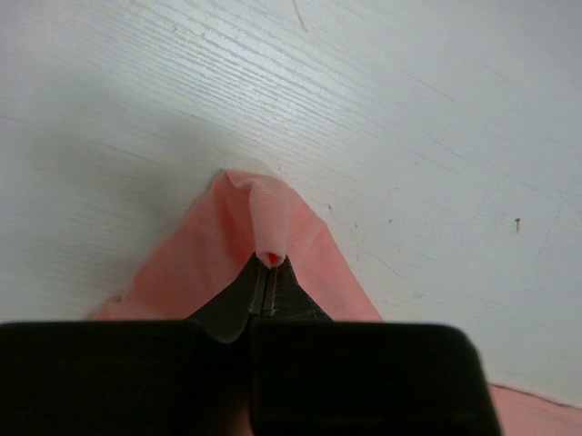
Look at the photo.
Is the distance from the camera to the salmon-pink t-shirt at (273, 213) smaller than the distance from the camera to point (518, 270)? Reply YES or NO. YES
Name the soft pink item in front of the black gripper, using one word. Cloth
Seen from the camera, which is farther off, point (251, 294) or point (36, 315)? Point (36, 315) is farther.
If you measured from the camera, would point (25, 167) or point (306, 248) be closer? Point (25, 167) sits closer.
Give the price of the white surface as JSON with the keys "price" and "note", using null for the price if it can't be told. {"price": null, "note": "The price can't be told from the photo."}
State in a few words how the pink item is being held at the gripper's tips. Pinched and bunched up
